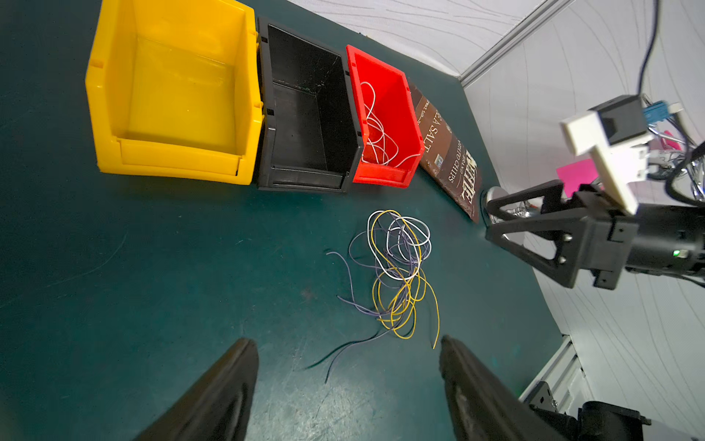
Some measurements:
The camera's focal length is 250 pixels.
The yellow bin at (172, 86) right of the gripper?
=> No.
Under 51 cm from my fingertips to the black bin at (312, 136)?
=> Yes.
For pointing straight at the red plastic bin at (395, 112), is the needed shift up or down in the camera frame? Reply in plain English.
=> Up from the camera's view.
how far is the yellow bin at (172, 86) in front of gripper along the direction its pointing
[centimeters] Reply in plain English.
=> 24.4 cm.
How much lateral travel brings the tool tip in line with the red plastic bin at (395, 112)? [centimeters] Reply in plain English.
=> Just about 8.1 cm right.
Looking at the wrist camera feed, what's the up/down separation between the yellow bin at (172, 86) and the gripper's pointing line? [centimeters] Reply in plain English.
=> Offset is 8.1 cm up.
Would the hand remain short of the red plastic bin at (395, 112) following a 20 cm forward move along its axis?
=> Yes.
